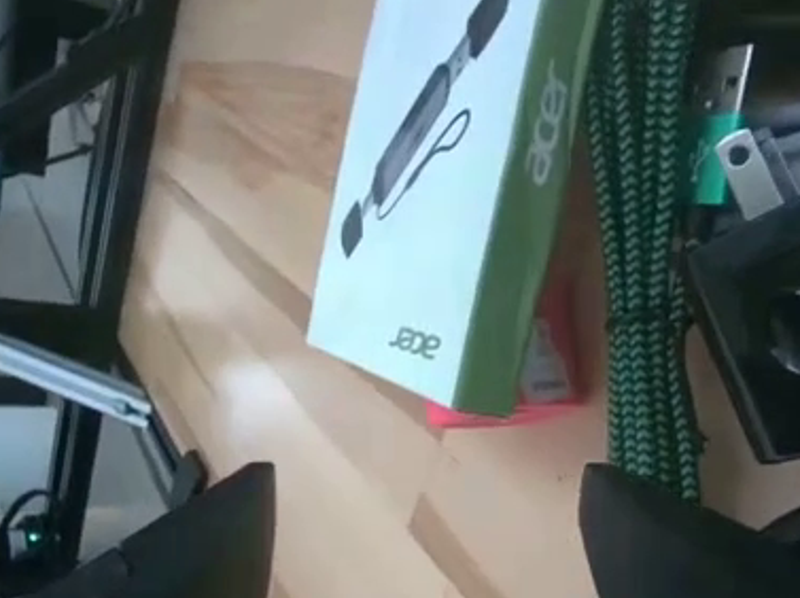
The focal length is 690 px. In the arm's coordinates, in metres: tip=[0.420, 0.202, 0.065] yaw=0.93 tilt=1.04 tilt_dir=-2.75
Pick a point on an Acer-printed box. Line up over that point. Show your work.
Acer-printed box: at (450, 183)
Where the gripper would land: (701, 473)
Gap right in the picture ≈ -0.024 m
Gap up in the picture ≈ 0.063 m
Picture right, in the arm's axes = (cos(yaw), sin(yaw)) = (cos(0.93), sin(0.93)) = (0.598, 0.802)
Picture up, in the arm's axes = (-sin(yaw), cos(yaw)) = (-0.802, 0.598)
Move = gap right × picture right + gap up × picture up = -0.024 × (0.598, 0.802) + 0.063 × (-0.802, 0.598) = (-0.065, 0.018) m
Target = tip + move = (0.420, 0.202) + (-0.065, 0.018) = (0.355, 0.220) m
Length of the move = √((-0.065)² + 0.018²) = 0.067 m
Already lined up (within 0.02 m)? 0.067 ≥ 0.02, so no
